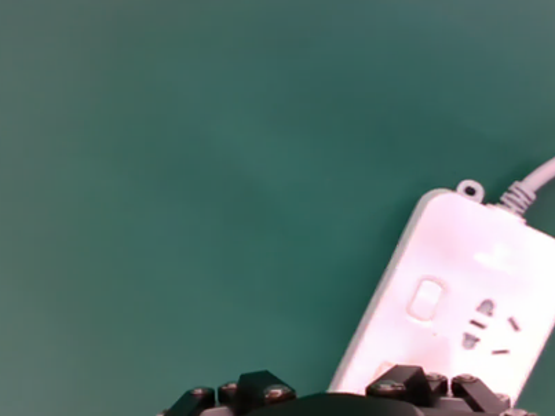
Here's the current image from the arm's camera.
10 cm: is the buttons at x=427, y=299 farther than that from the camera?
Answer:
Yes
For this image, determine the depth of pixel x=423, y=356.
Answer:
27.3 cm
